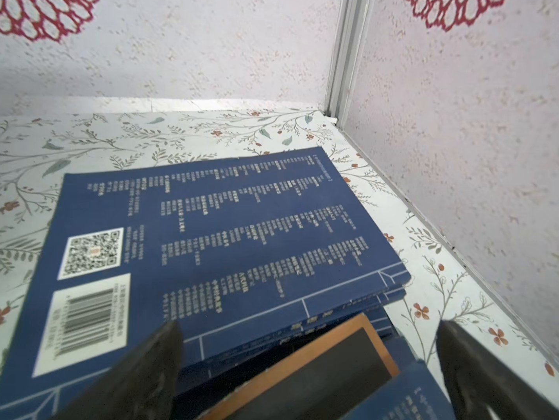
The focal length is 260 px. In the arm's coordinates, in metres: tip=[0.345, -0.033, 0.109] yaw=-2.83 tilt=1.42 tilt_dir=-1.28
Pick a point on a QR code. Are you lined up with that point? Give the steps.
QR code: at (90, 254)
Where the gripper would land if lowered vertically: (303, 382)
Gap right in the picture ≈ -0.122 m
Gap up in the picture ≈ 0.051 m
Picture right, in the arm's axes = (cos(yaw), sin(yaw)) = (cos(-2.83), sin(-2.83)) = (-0.952, -0.307)
Picture up, in the arm's axes = (-sin(yaw), cos(yaw)) = (0.307, -0.952)
Move = gap right × picture right + gap up × picture up = -0.122 × (-0.952, -0.307) + 0.051 × (0.307, -0.952) = (0.132, -0.011) m
Goal = tip + move = (0.345, -0.033) + (0.132, -0.011) = (0.477, -0.044) m
Length of the move = √(0.132² + (-0.011)²) = 0.132 m
Lined up (within 0.02 m)? 0.132 ≥ 0.02, so no
